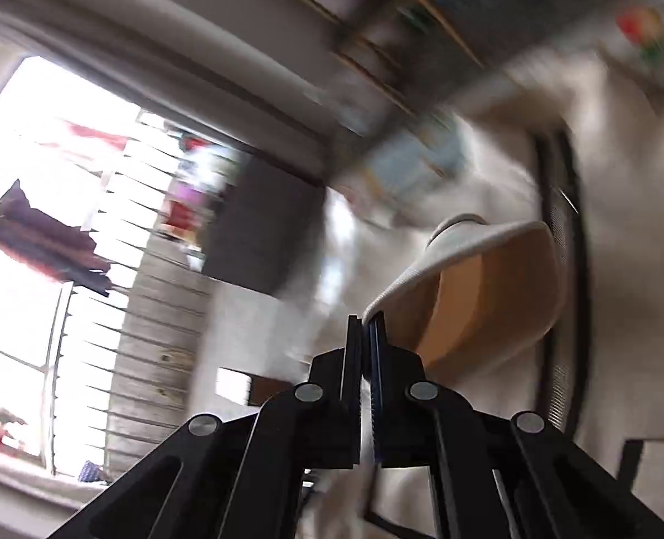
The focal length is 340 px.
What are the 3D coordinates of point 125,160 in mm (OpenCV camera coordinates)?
(-1589, -786, 2178)

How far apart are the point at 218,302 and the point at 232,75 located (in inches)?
58.76

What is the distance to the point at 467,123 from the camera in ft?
0.88

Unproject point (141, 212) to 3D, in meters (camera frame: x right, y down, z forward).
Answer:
(-1.441, -0.400, 2.274)

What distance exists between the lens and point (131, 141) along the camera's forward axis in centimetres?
220.2

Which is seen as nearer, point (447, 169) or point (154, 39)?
point (447, 169)

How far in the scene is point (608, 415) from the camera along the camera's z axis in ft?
0.53

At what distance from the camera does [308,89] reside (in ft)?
4.79

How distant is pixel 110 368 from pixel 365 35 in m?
2.62

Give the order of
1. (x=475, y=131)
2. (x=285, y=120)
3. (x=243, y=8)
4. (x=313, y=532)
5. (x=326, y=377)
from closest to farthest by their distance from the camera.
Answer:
1. (x=326, y=377)
2. (x=475, y=131)
3. (x=313, y=532)
4. (x=243, y=8)
5. (x=285, y=120)

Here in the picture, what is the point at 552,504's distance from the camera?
0.04 metres

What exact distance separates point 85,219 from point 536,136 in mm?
2665

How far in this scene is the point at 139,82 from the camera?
112.8 centimetres

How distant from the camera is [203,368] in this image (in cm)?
221.0

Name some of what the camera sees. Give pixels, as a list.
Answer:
- sleeve cuff [478,286]

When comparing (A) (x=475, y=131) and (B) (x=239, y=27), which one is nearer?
(A) (x=475, y=131)

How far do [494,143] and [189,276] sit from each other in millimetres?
2553

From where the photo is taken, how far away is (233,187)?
136.8cm
